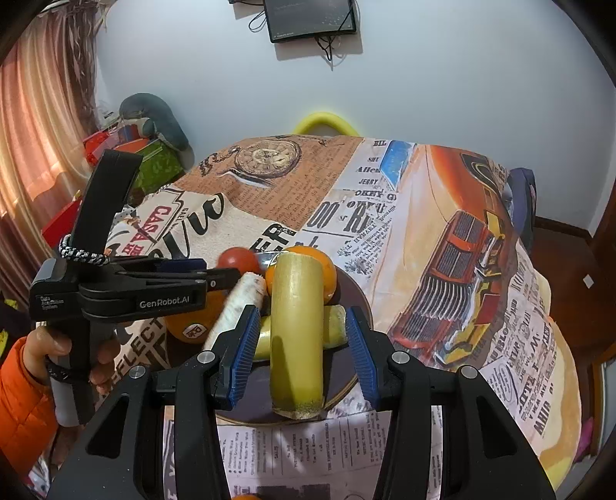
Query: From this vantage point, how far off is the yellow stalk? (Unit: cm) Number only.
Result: 14.8
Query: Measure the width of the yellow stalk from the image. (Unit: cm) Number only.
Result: 3.6
